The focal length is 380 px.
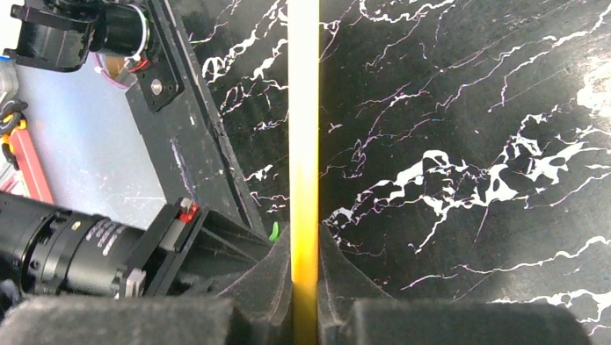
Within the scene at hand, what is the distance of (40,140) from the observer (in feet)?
2.376

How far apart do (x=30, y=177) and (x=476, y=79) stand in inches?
31.54

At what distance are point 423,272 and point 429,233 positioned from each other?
3.7 centimetres

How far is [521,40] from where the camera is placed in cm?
26.4

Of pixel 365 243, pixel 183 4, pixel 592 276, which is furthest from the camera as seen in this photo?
pixel 183 4

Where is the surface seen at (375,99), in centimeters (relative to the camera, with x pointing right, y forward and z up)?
(6.1, 33.1, 6.3)

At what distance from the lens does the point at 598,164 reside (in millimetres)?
248

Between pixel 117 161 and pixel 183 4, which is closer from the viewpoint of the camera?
pixel 183 4

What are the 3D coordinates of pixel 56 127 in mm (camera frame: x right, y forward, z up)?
(-440, 676, 79)

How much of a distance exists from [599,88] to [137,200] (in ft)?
1.804

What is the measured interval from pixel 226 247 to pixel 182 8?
0.325 metres

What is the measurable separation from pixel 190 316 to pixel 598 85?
0.298m

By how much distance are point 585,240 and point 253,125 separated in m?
0.311

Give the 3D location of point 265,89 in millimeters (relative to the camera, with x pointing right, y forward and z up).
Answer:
(-41, 398, 86)

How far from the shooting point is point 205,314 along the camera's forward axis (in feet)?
0.109

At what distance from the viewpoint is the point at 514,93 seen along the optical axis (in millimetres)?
271

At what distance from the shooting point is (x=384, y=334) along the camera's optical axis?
32mm

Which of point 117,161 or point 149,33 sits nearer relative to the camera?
point 149,33

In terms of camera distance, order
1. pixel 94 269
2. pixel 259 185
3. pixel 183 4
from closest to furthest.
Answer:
pixel 94 269, pixel 259 185, pixel 183 4

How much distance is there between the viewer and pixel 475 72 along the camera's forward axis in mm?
284

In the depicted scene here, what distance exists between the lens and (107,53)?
1.529ft

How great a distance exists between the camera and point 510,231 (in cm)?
28.4

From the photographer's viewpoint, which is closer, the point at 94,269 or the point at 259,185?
the point at 94,269
